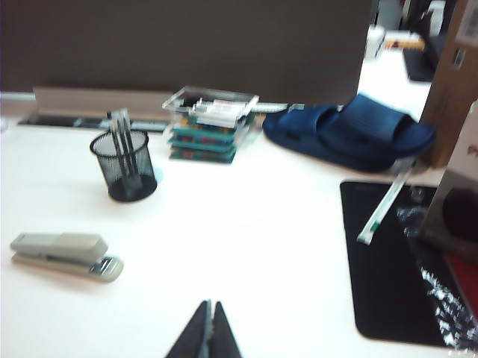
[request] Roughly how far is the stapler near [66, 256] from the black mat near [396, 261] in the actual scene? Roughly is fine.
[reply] The distance is about 444 mm.
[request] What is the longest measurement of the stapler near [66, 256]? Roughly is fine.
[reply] Looks like 153 mm.
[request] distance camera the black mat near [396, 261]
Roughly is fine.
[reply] About 451 mm.
